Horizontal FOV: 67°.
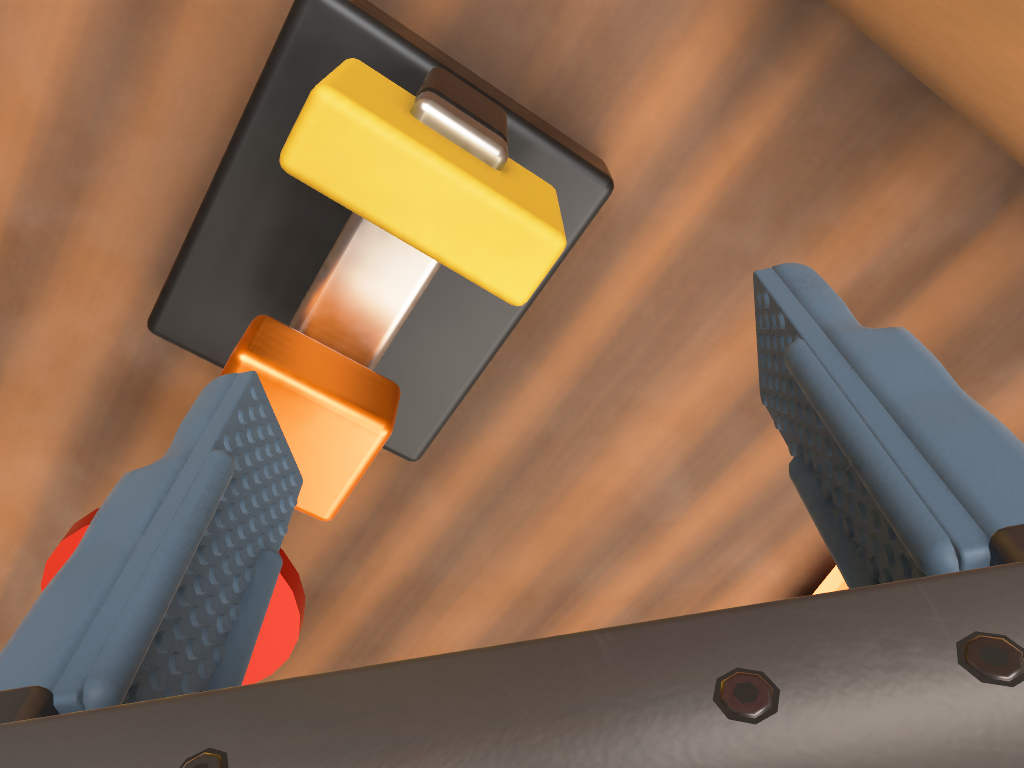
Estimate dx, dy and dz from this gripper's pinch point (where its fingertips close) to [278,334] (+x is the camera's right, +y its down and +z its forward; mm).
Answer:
(-55, -11, 29)

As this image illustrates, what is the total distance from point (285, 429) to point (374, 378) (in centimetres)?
2.5

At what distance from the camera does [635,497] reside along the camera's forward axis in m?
0.314

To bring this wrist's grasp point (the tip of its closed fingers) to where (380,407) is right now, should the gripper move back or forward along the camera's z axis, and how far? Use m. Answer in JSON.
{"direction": "forward", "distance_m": 0.030}

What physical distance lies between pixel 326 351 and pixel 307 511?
4.0 centimetres

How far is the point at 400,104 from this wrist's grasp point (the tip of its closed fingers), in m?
0.068

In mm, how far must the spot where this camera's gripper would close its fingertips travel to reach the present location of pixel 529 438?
147

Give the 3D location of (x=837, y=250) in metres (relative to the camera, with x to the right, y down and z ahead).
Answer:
(0.109, -0.045, 0.262)

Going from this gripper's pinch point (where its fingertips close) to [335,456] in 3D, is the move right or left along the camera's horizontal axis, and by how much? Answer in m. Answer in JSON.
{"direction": "left", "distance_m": 0.041}

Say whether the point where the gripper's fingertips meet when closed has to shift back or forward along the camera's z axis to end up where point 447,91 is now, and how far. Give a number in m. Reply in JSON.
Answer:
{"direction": "forward", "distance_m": 0.031}

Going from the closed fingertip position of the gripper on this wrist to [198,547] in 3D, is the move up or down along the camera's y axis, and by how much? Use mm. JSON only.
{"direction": "down", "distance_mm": 25}

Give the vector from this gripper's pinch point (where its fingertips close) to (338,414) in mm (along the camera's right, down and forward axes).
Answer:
(-39, 7, 24)

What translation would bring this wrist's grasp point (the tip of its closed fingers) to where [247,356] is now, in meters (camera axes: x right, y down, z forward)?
(-0.058, -0.006, 0.017)

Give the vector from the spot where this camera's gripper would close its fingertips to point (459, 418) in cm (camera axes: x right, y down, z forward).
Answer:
(-2.0, 1.3, 14.0)

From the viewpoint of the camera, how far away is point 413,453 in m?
0.271

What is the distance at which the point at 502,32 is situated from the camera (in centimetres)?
22.6

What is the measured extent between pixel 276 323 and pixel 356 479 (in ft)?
0.137

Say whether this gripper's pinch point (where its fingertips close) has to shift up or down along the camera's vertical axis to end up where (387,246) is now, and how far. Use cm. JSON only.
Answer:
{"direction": "up", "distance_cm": 3.2}

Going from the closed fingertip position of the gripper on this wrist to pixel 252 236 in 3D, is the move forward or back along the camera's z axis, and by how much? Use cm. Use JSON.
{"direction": "forward", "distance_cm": 7.7}

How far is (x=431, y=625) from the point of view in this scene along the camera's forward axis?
349 millimetres
